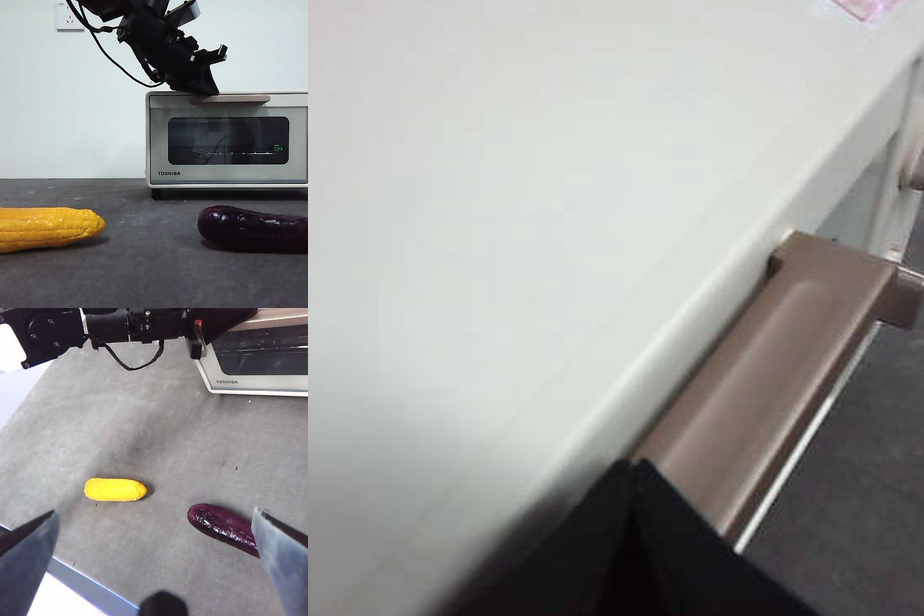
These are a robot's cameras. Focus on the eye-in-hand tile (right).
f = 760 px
Input: Are my finger tips less than 9 centimeters off from the handle @ (778, 385)? (Y/N)
Output: Y
